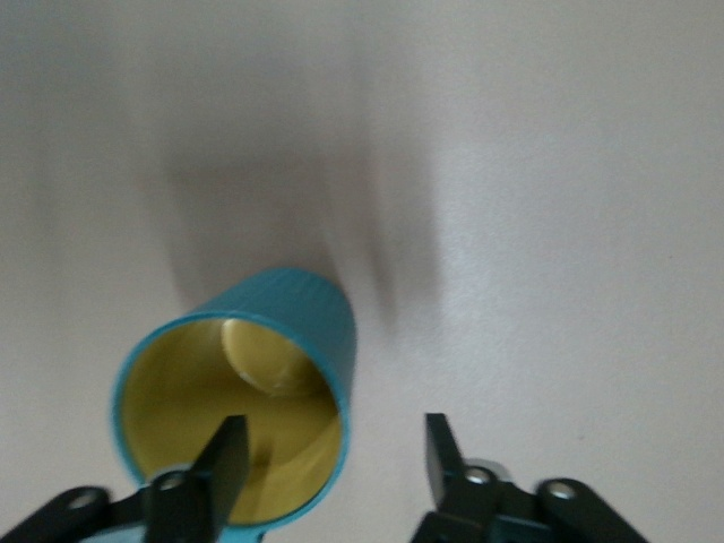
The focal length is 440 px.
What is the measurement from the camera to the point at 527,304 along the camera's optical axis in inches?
8.92

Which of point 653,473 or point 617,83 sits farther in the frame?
point 653,473

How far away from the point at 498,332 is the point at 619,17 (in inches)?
6.25

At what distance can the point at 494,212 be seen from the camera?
0.218m

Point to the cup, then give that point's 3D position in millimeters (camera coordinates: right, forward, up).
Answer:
(306, 311), at (-22, 162, -14)

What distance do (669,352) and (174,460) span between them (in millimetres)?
241

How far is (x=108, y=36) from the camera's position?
0.210 metres

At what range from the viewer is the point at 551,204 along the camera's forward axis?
0.710 ft

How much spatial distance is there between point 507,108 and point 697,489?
0.765 ft

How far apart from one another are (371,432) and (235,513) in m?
0.108

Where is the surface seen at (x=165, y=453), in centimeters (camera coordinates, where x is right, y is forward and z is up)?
(-7.3, 15.9, -6.6)

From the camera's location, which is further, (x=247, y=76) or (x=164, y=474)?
(x=247, y=76)

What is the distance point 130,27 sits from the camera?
0.686 feet

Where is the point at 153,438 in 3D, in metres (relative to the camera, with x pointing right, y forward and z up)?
(-0.077, 0.159, -0.060)

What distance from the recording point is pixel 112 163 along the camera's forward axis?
0.728ft

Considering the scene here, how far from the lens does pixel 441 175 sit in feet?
0.709

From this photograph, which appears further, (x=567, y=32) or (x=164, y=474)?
(x=567, y=32)

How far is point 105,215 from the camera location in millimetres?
227
